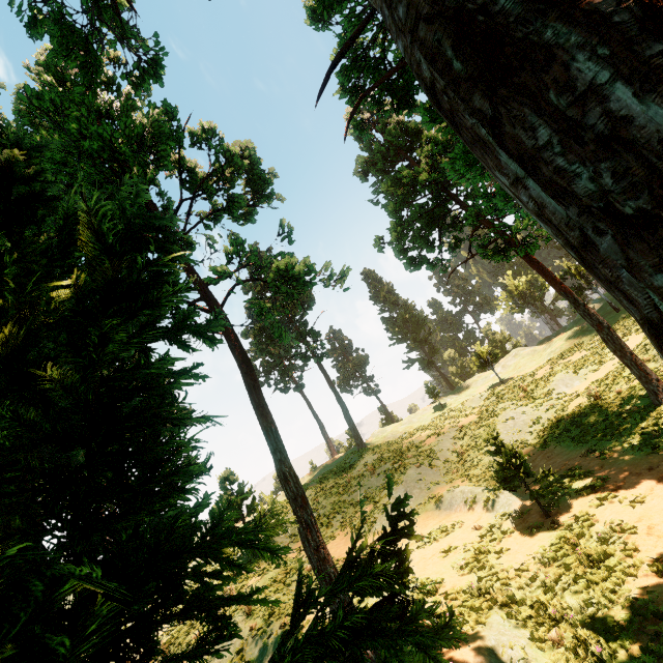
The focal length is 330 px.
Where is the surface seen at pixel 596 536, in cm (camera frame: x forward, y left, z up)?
(985, -787, -608)

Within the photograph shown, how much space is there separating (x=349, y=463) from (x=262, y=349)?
669 inches

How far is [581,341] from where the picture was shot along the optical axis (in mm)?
31641

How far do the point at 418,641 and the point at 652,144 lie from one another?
3.84 metres

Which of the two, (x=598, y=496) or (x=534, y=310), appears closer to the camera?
(x=598, y=496)

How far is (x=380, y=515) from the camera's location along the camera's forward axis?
19.6 metres

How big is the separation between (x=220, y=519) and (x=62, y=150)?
404 inches

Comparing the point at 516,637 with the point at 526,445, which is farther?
the point at 526,445

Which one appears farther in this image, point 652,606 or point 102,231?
point 652,606

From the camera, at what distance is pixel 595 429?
1622 cm

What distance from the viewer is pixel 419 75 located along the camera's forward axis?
5.83 ft

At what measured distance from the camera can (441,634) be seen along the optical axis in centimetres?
291

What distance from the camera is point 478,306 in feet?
220

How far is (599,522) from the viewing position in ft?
33.9

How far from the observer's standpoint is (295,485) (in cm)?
969

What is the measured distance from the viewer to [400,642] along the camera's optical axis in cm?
298

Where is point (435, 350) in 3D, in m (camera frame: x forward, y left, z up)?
(53.81, -16.90, -3.11)

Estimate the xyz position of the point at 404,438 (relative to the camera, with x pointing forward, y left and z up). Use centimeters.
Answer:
(3584, -790, -1159)

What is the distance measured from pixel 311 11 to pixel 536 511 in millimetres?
19546

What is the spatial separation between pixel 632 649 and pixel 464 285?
66.1m

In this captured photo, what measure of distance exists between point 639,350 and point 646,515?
14.6 metres

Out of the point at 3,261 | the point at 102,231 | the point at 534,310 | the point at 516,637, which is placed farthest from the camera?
the point at 534,310

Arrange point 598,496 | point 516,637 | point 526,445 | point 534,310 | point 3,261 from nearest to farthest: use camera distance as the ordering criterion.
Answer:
1. point 3,261
2. point 516,637
3. point 598,496
4. point 526,445
5. point 534,310
